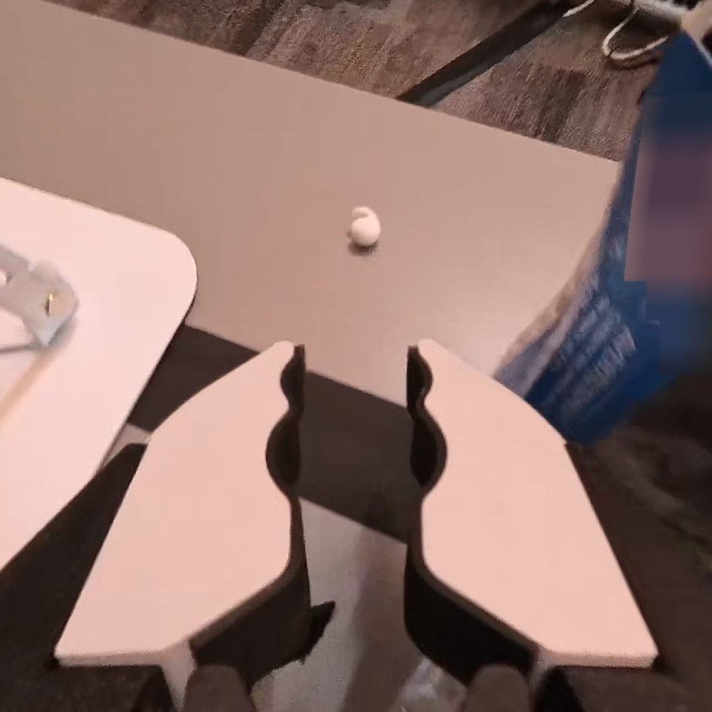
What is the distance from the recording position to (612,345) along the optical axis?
105mm

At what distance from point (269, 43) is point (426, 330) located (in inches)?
53.86

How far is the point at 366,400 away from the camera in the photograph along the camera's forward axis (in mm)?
215

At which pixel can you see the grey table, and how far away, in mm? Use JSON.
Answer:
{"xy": [268, 169], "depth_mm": 266}

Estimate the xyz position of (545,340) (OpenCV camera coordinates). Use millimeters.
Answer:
(50, -3, 145)

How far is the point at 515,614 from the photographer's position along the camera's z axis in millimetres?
65

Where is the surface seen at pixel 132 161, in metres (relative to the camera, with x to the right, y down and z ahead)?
(-0.110, -0.094, 0.274)

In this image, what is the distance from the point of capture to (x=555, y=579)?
0.228 feet

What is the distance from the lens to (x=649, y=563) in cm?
7.2

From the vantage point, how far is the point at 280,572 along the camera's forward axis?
7.1 cm

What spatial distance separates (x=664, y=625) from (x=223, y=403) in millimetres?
77

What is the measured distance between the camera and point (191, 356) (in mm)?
228

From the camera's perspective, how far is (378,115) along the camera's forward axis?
276 mm

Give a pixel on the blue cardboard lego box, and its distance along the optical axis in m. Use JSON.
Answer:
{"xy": [594, 339], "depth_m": 0.110}
